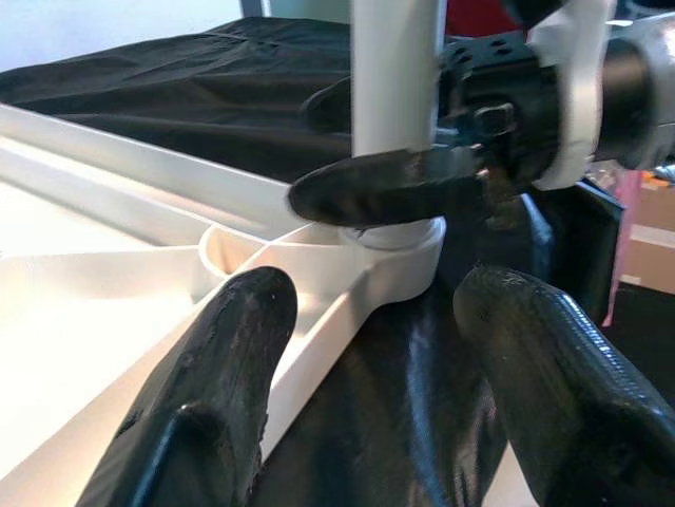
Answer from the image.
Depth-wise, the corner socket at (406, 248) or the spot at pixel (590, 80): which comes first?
spot at pixel (590, 80)
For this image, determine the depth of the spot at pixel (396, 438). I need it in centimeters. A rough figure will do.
16
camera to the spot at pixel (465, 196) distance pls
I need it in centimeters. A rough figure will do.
16
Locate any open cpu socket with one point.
Not found
